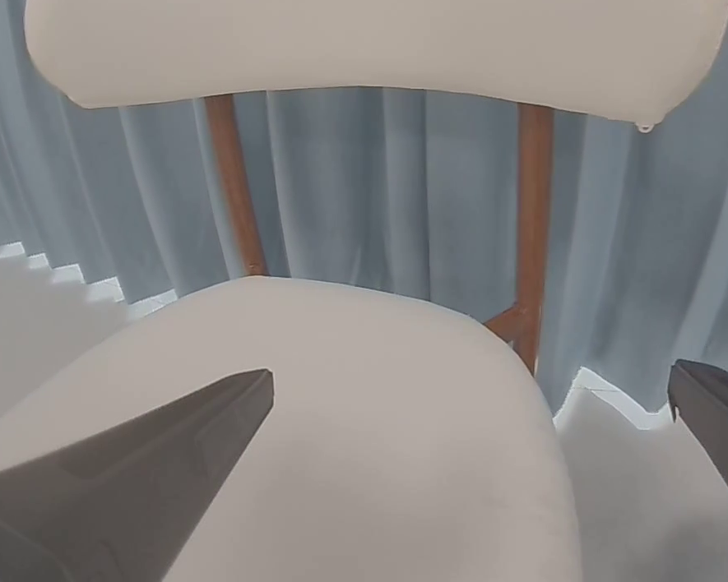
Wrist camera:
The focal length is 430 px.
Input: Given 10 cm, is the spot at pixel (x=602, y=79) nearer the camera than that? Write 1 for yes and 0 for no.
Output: 0
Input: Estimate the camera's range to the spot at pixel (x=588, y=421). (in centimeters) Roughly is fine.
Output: Approx. 71 cm
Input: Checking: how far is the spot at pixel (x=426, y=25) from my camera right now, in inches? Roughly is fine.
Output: Approx. 9 in
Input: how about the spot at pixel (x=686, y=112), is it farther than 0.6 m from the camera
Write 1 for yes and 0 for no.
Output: 0
